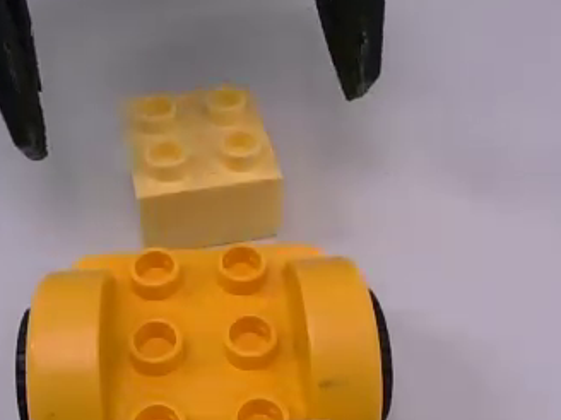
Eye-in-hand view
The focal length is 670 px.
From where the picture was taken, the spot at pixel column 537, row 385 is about 0.136 meters away.
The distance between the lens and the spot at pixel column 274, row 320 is 0.118 meters.
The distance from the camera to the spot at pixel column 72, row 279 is 0.113 meters.
